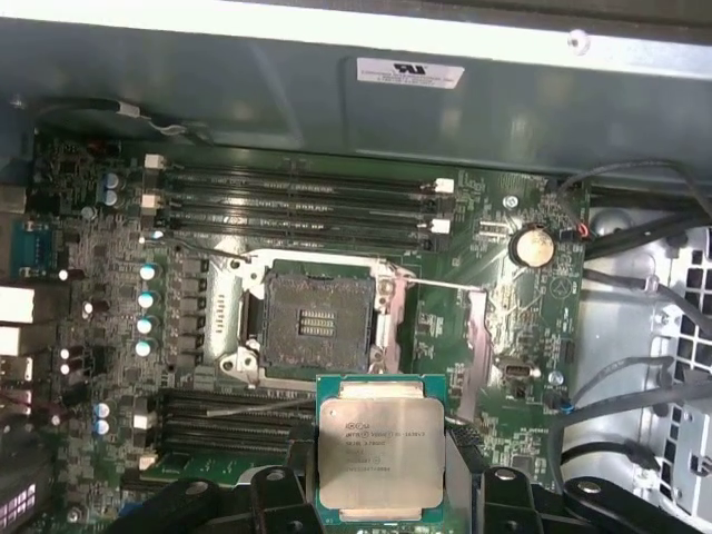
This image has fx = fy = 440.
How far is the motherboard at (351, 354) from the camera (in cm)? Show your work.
Actual size ≈ 29.1 cm
Endpoints: (55, 334), (570, 369)
Size in pixels = √((570 − 55)² + (369 − 334)²) = 516 px
Depth = focal length × actual size ÷ size in pixels = 440 × 29.1 ÷ 516 = 24.8 cm
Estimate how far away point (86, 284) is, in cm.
24.4
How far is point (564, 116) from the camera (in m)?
0.153
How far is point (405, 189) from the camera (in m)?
0.238
